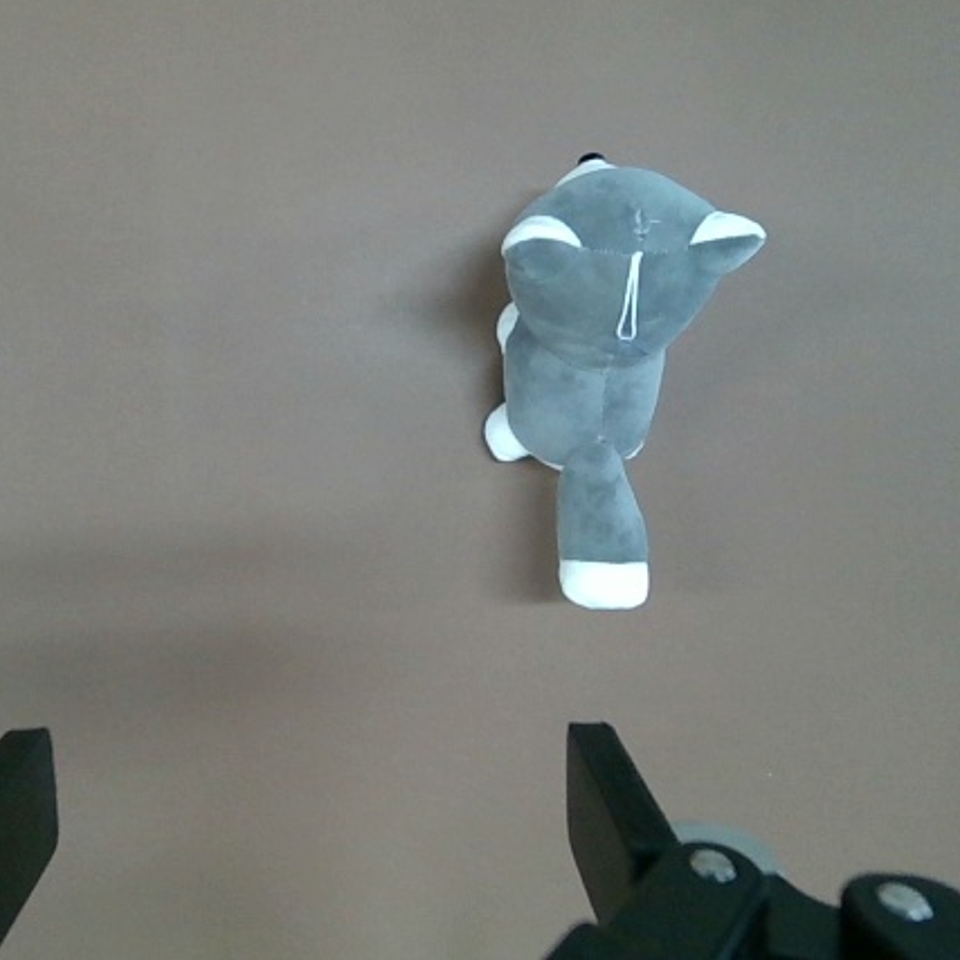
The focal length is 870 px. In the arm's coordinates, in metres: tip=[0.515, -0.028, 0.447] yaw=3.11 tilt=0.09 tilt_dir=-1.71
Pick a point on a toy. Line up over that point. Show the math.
Toy: at (617, 257)
Spot straight below the gripper: (342, 494)
Offset right in the picture ≈ 0.148 m
Offset up in the picture ≈ 0.140 m
Picture right, in the arm's axes = (cos(yaw), sin(yaw)) = (cos(3.11), sin(3.11)) = (-1.000, 0.032)
Picture up, in the arm's axes = (-sin(yaw), cos(yaw)) = (-0.032, -1.000)
Move = offset right * picture right + offset up * picture up = 0.148 * (-1.000, 0.032) + 0.140 * (-0.032, -1.000) = (-0.152, -0.135) m
Goal = tip + move = (0.515, -0.028) + (-0.152, -0.135) = (0.363, -0.163) m
Distance to move = sqrt((-0.152)^2 + (-0.135)^2) = 0.203 m
Already lined up (within 0.02 m)? 0.203 >= 0.02, so no
